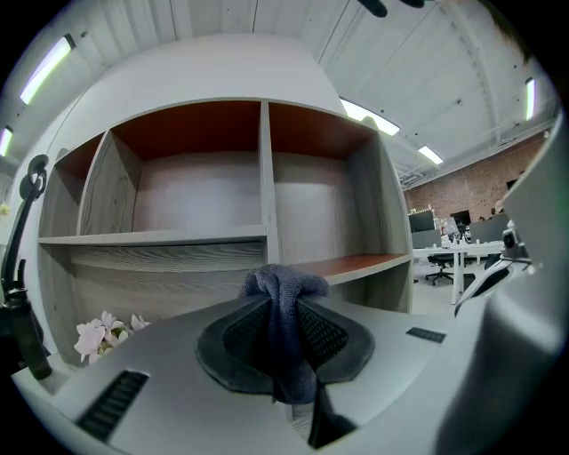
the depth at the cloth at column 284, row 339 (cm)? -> 9.0
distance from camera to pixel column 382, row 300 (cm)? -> 24.3
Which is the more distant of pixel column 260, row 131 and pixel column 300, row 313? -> pixel column 260, row 131
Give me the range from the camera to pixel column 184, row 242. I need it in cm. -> 14.4
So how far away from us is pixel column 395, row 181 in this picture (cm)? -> 21.0
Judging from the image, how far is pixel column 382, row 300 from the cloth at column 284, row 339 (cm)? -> 28.6
